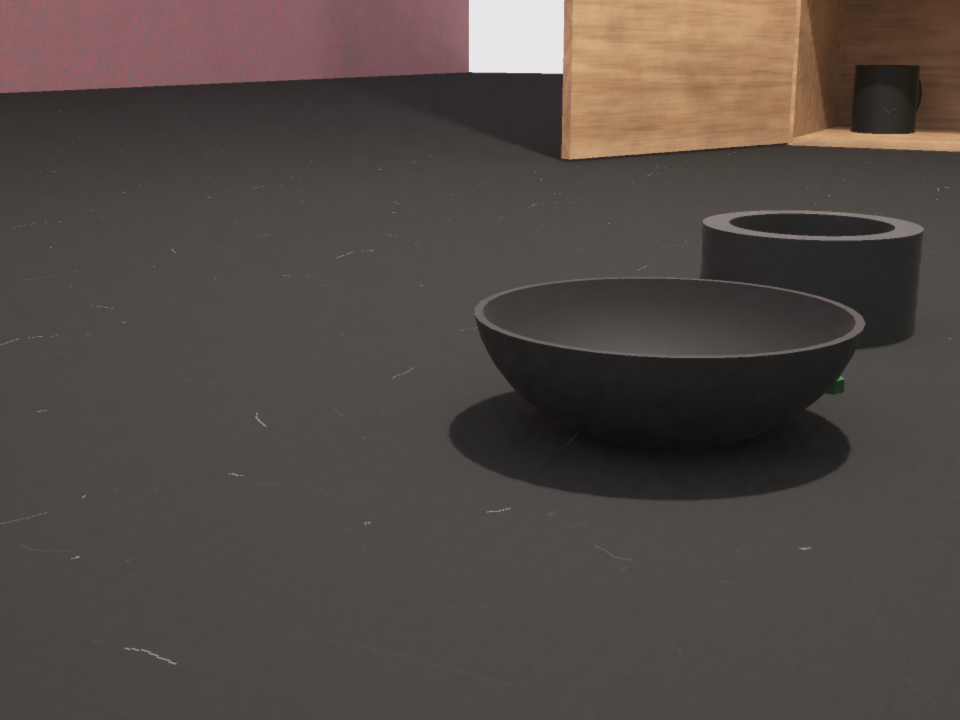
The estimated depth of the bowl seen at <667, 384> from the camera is three hundred eighty millimetres.
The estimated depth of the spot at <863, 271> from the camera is five hundred fifty-four millimetres.
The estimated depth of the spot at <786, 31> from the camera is one thousand six hundred seven millimetres.
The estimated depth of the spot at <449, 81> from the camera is four thousand one hundred seventy-three millimetres.
